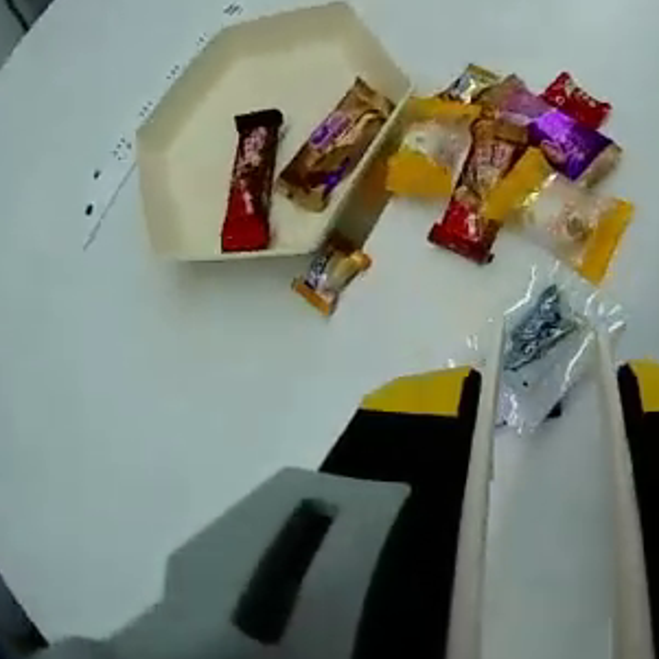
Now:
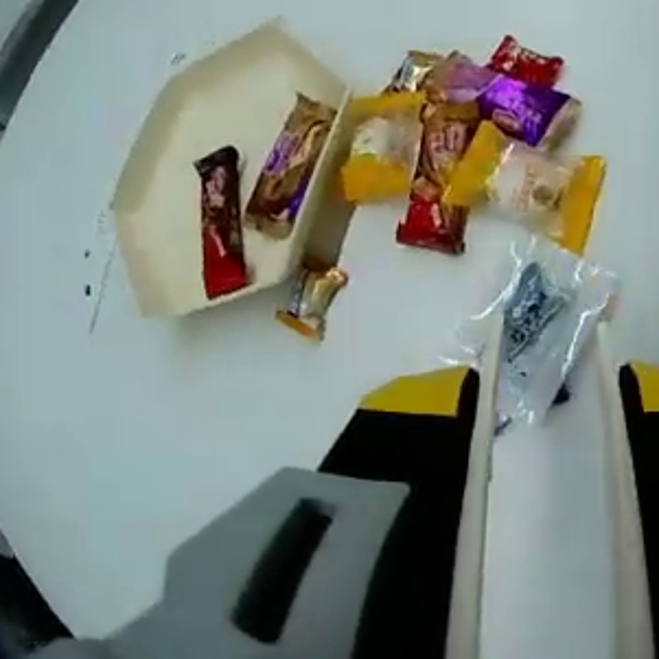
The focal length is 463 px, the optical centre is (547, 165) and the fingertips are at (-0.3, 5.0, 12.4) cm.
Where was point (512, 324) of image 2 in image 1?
[523, 337]
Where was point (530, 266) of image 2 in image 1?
[550, 287]
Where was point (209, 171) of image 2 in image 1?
[249, 129]
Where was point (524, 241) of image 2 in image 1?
[547, 264]
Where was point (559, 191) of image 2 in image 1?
[589, 226]
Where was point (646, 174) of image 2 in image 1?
out of view
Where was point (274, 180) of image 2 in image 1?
[318, 154]
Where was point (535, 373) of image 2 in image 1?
[536, 385]
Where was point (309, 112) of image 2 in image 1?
[365, 98]
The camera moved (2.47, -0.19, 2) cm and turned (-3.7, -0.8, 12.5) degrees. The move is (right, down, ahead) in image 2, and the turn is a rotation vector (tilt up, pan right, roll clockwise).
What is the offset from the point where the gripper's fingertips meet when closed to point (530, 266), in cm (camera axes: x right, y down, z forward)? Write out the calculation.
In image 1: (550, 287)
Lens distortion: small
Without the rotation = (550, 287) rotated by (3.7, 0.8, -12.5) degrees = (579, 252)
Disparity in x = 579 − 530 = 49 px
Pixels from centre = 579 − 547 = 32 px
Depth = (focal length × move right − pixels from centre × move ahead) ÷ disparity = (463 × 2.47 − 32 × 2) ÷ 49 = (1143.61 − 64) ÷ 49 = 1079.61 ÷ 49 = 22.0 cm
Right of the camera = (x − centre x) × depth ÷ focal length = (530 − 547) × 22.0 ÷ 463 = -0.8 cm
Down from the camera = (y − centre y) × depth ÷ focal length = (266 − 165) × 22.0 ÷ 463 = 4.8 cm
Offset = (right, down, depth) − fingertips = (-0.8, 4.8, 22.0) − (-0.3, 5.0, 12.4) = (-0.5, -0.2, 9.6) cm
Between the fingers? no
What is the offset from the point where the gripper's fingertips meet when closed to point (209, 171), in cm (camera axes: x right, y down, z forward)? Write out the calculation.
In image 1: (249, 129)
Lens distortion: too large to triangulate
Depth by eye ≈ 24.1 cm
Right of the camera ≈ -21.9 cm
Down from the camera ≈ 0.4 cm
Offset = (right, down, depth) − fingertips = (-21.9, 0.4, 24.1) − (-0.3, 5.0, 12.4) = (-21.6, -4.6, 11.7) cm
Between the fingers? no
